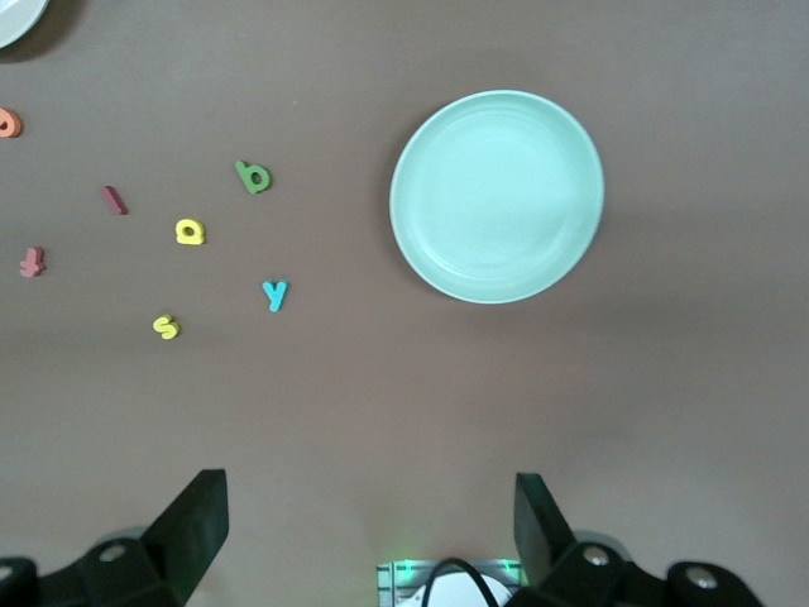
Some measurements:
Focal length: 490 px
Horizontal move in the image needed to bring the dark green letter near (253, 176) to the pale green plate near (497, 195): right.
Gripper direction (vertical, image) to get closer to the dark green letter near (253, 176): up.
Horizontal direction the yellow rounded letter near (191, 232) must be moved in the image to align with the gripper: right.
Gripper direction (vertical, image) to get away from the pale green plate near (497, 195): down.
